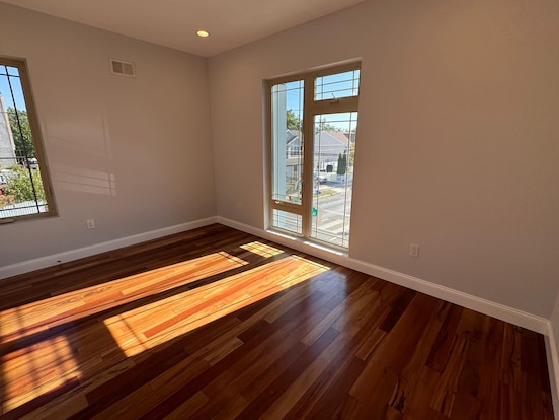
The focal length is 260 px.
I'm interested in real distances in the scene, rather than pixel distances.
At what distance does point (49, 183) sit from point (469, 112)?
4.17m

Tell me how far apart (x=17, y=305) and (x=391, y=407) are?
9.93 feet

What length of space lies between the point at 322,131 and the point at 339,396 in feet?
8.24

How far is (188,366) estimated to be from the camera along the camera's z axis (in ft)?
5.40

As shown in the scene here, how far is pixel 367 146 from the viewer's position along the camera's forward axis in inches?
99.9

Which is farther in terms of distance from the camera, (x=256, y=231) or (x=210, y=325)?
(x=256, y=231)

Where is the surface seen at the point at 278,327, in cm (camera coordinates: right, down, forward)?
(0, 90, 199)

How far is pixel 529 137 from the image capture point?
5.71 feet

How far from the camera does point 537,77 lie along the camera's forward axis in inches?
65.6

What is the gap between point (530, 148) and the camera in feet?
5.73

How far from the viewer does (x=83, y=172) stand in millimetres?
3096

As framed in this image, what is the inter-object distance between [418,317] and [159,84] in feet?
13.3

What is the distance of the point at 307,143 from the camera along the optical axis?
316cm

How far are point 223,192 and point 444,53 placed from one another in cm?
342

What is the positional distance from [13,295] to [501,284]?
4.24m

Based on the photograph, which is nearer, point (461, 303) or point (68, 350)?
point (68, 350)

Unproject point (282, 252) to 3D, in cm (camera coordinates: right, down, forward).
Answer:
(4, 55, 338)

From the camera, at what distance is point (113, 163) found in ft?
10.9

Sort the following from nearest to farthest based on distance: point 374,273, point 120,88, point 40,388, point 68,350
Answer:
1. point 40,388
2. point 68,350
3. point 374,273
4. point 120,88

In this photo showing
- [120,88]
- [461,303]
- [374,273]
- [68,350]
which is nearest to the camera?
[68,350]

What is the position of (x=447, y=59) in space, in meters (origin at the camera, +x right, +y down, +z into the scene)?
(1.32, -1.18, 1.99)

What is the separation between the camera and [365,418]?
1323 mm

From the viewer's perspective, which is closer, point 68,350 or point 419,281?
point 68,350
